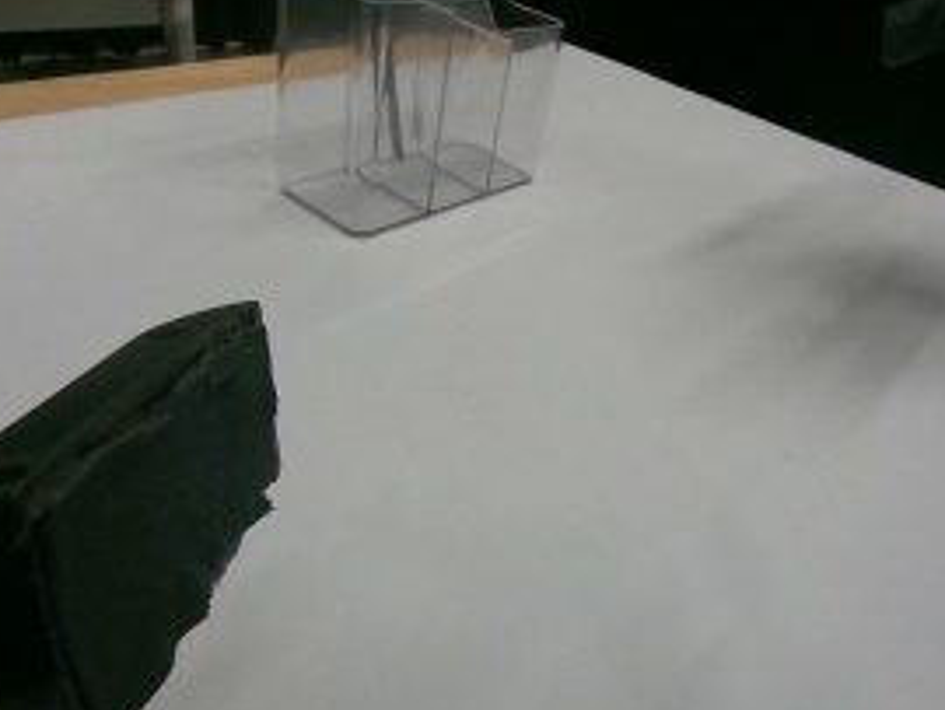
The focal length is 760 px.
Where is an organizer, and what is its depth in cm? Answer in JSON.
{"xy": [418, 54], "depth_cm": 30.8}
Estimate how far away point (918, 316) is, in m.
0.383
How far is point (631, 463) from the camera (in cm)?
25.1
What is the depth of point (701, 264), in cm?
38.0
